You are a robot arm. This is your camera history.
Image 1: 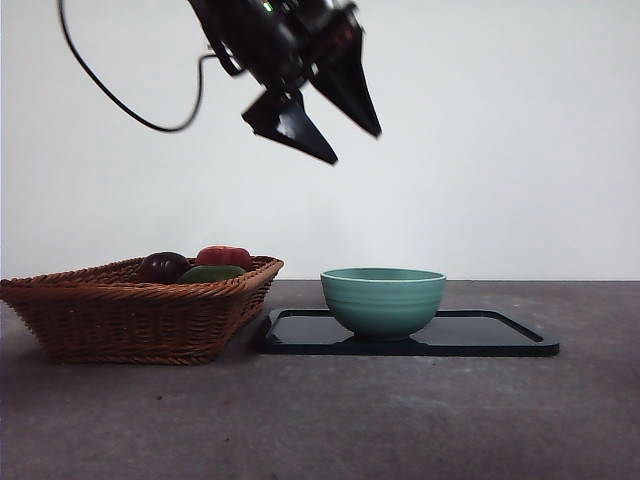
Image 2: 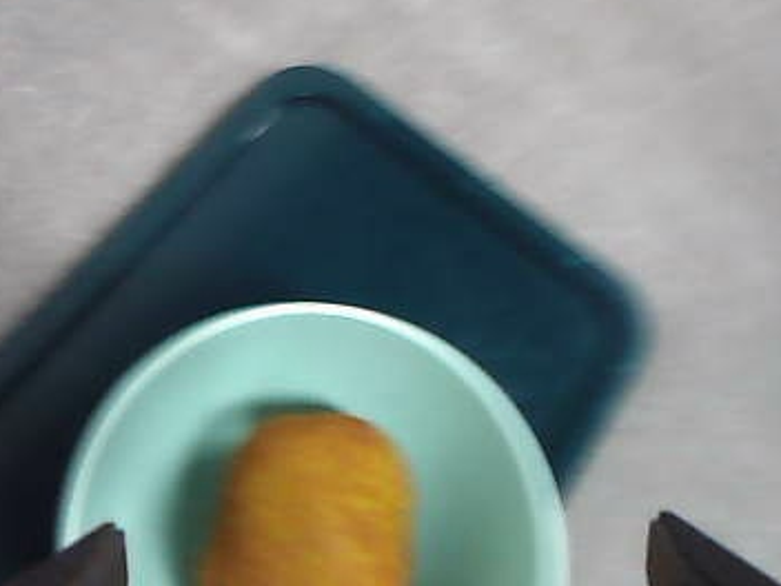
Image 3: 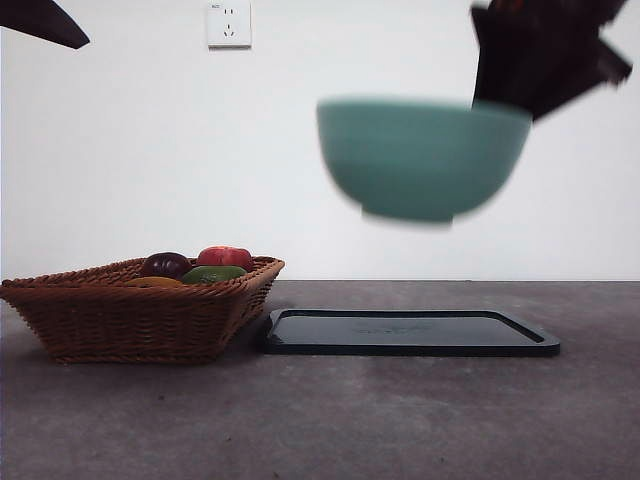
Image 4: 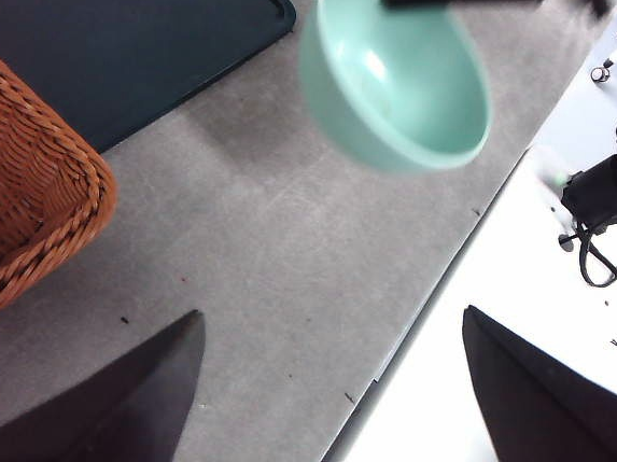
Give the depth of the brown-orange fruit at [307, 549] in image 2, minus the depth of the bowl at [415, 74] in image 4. -8.8 cm
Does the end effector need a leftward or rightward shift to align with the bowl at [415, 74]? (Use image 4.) right
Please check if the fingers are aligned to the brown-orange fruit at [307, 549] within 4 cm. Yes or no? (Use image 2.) no
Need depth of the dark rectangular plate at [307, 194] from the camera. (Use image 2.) 34.2 cm
